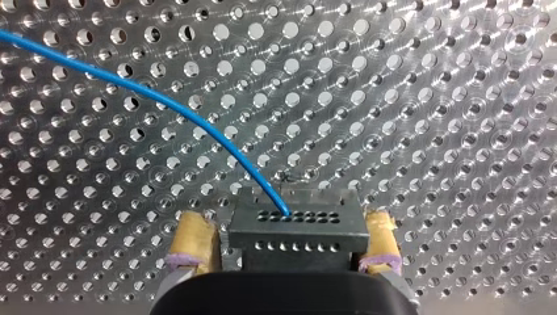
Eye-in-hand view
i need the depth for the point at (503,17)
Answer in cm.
22 centimetres

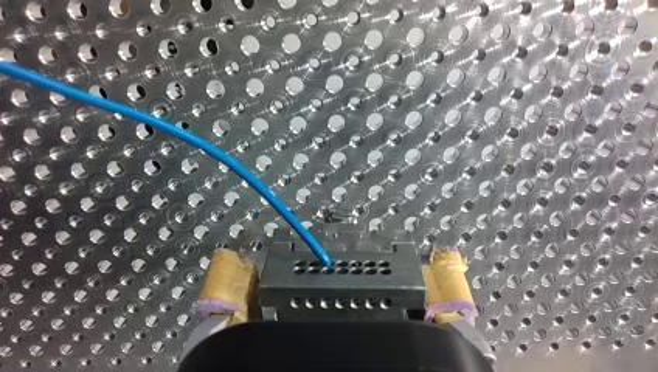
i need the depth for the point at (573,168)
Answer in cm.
25 centimetres

